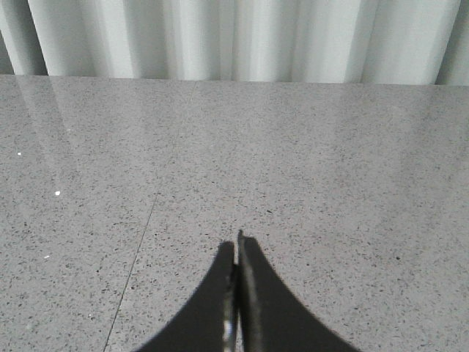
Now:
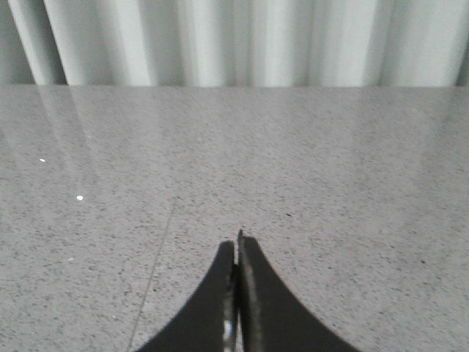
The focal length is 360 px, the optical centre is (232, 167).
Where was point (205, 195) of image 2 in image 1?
[186, 191]
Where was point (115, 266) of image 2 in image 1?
[93, 264]
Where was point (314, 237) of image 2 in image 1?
[293, 233]
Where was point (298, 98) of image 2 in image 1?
[282, 94]
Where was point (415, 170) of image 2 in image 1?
[393, 167]
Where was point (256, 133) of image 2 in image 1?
[239, 128]
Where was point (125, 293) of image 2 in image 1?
[103, 291]
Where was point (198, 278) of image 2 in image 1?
[178, 275]
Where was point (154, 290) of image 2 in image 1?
[132, 287]
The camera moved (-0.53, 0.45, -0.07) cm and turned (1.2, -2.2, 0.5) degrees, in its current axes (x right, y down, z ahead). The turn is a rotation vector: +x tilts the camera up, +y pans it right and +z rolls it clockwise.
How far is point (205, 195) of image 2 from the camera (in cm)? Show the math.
In image 1: (186, 191)
Lens distortion: small
Corrected for the turn = (186, 191) rotated by (-1.2, 2.2, -0.5) degrees = (200, 199)
Parallax in x = 200 - 205 = -5 px, too small to triangulate
Estimated depth ≈ 40.4 cm
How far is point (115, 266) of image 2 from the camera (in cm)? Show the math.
In image 1: (93, 264)
Lens distortion: small
Corrected for the turn = (93, 264) rotated by (-1.2, 2.2, -0.5) degrees = (109, 272)
Parallax in x = 109 - 115 = -6 px, too small to triangulate
Estimated depth ≈ 32.2 cm
